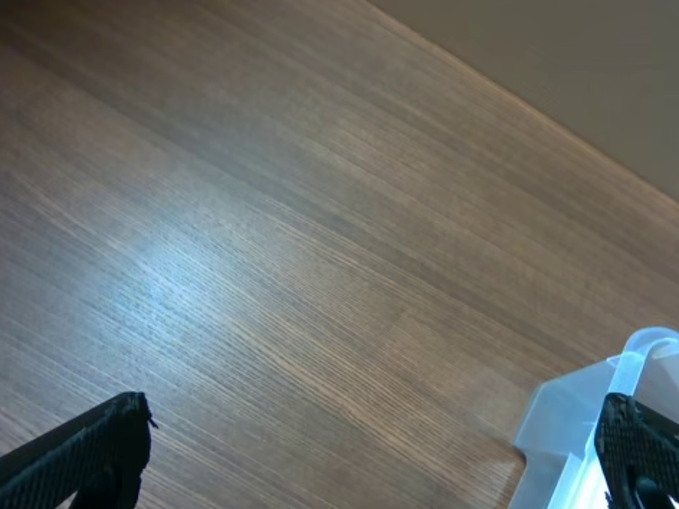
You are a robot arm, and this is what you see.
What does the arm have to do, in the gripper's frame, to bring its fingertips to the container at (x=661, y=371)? 18.8 cm right, then 13.5 cm down, then 17.1 cm forward.
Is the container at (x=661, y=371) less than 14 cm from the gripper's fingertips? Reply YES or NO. NO.
